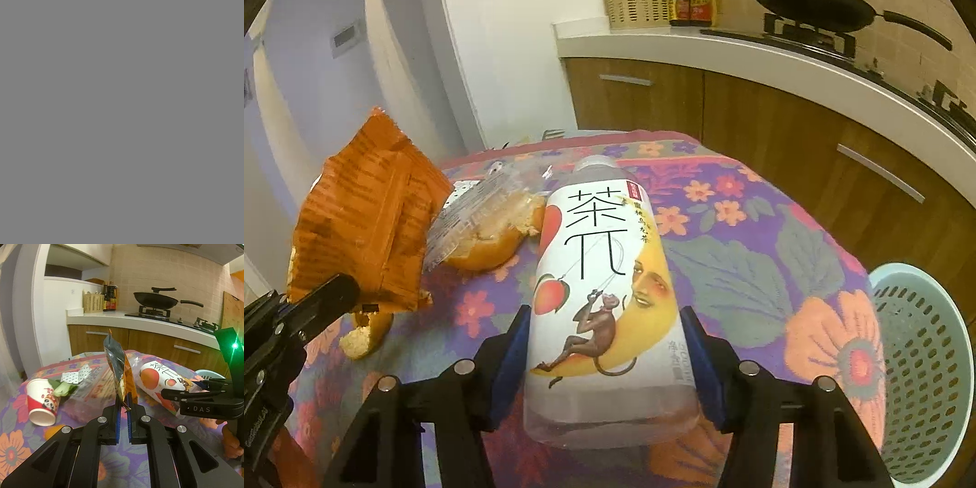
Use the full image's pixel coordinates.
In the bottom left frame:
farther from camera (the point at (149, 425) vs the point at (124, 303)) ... The point at (124, 303)
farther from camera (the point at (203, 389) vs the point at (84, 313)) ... The point at (84, 313)
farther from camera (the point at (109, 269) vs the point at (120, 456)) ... The point at (109, 269)
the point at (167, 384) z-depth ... 189 millimetres
